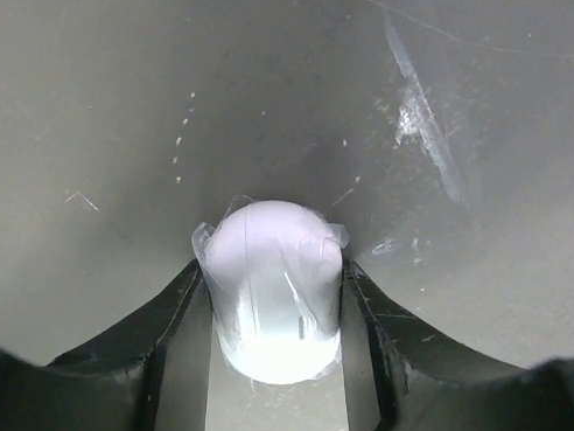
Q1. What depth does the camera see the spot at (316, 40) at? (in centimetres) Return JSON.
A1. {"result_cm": 11.1}

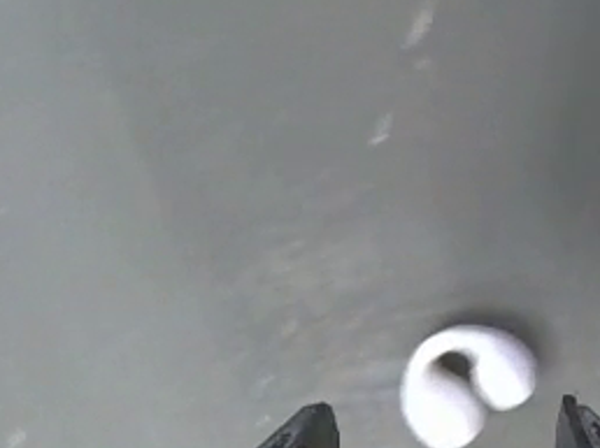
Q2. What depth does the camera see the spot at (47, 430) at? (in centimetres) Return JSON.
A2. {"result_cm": 25.7}

